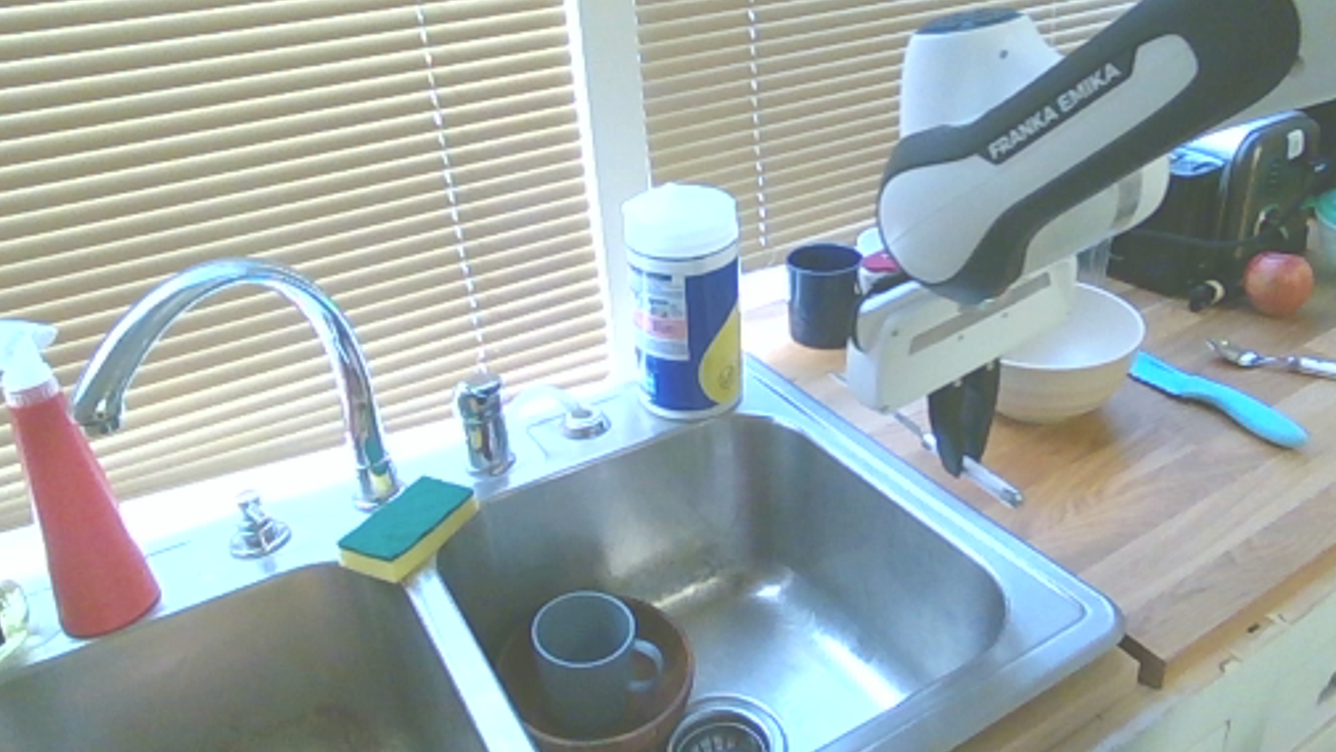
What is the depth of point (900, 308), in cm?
68.9
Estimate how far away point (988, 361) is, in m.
0.76
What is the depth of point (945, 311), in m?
0.71
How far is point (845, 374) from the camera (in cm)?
71.5
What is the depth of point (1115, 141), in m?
0.46
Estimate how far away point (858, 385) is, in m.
0.70
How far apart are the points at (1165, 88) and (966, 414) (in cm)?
38.0
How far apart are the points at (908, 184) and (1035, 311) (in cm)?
25.6
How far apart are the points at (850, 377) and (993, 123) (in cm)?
25.2
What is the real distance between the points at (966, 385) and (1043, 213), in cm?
28.1
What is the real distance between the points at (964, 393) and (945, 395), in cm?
1.9
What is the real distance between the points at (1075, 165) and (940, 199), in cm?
7.8
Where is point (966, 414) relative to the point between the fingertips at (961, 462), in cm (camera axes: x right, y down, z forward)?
-0.4, -4.2, -3.5
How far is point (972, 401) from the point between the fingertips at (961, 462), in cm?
5.8
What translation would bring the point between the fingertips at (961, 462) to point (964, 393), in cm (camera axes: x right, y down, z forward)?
-0.8, -5.9, -4.5
